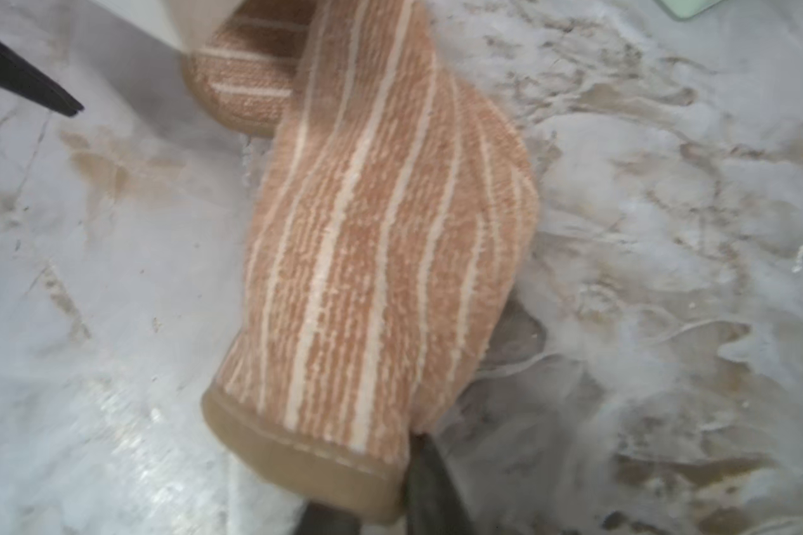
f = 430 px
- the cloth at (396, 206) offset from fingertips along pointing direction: 0.04 meters
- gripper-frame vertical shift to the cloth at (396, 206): 0.04 meters up
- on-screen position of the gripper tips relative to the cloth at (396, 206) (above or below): below
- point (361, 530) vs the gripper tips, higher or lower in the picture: lower
